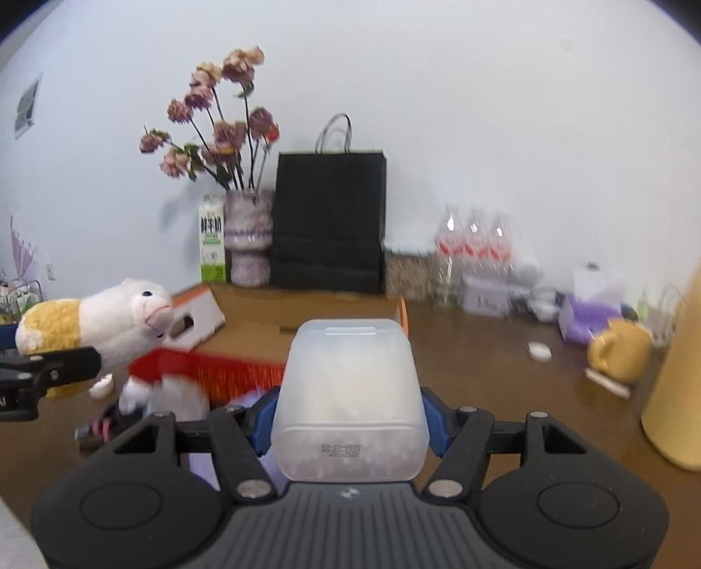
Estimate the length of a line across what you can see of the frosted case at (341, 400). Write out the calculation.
True size ≈ 5.2 cm
Endpoints: (277, 402), (421, 399)
Size in pixels = √((421 - 277)² + (402 - 399)²) = 144 px
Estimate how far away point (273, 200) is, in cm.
75.3
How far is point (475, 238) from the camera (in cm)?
71.7
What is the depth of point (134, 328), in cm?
16.5
